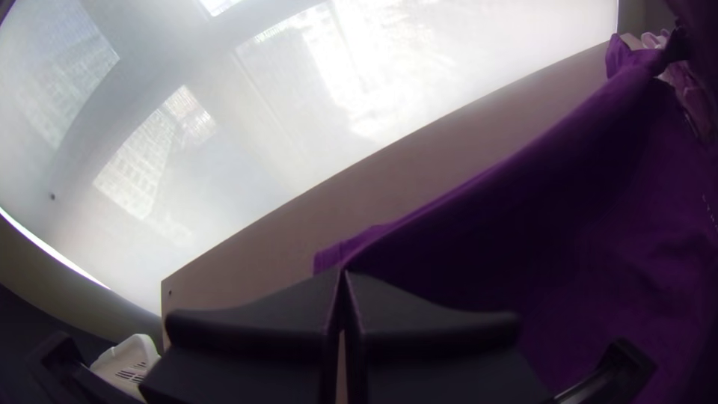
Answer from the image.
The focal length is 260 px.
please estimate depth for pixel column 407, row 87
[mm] 373 mm
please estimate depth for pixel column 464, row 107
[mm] 245 mm
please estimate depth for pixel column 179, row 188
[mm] 357 mm
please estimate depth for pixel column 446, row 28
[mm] 311 mm
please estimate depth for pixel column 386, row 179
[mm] 232 mm
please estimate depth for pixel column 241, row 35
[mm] 246 mm
